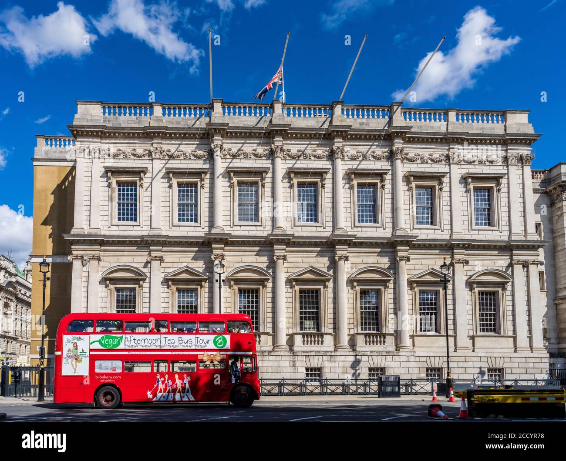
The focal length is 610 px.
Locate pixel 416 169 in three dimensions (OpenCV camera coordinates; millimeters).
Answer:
(8497, -3895, 38562)

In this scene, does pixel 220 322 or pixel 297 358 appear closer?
pixel 220 322

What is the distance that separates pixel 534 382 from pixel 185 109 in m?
27.0

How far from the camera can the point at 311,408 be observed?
24.6 meters

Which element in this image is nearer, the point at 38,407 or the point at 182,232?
the point at 38,407

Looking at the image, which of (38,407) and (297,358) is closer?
(38,407)

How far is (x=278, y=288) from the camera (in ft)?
119

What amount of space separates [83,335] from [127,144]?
16.0 meters

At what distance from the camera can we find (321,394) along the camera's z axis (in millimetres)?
33406

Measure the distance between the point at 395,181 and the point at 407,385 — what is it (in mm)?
12452

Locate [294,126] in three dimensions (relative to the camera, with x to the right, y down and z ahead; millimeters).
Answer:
(752, -6526, 38062)

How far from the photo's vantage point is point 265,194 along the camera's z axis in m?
37.4

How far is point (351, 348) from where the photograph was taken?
120ft

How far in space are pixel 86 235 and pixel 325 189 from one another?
1466cm

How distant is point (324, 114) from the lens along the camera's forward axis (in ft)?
127

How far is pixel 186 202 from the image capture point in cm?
3738

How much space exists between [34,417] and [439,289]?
84.4ft

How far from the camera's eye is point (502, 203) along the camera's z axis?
1523 inches

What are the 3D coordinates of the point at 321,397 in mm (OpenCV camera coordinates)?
(2022, 8784, 31781)

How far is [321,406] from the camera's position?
25391 millimetres

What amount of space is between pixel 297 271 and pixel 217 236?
17.3ft
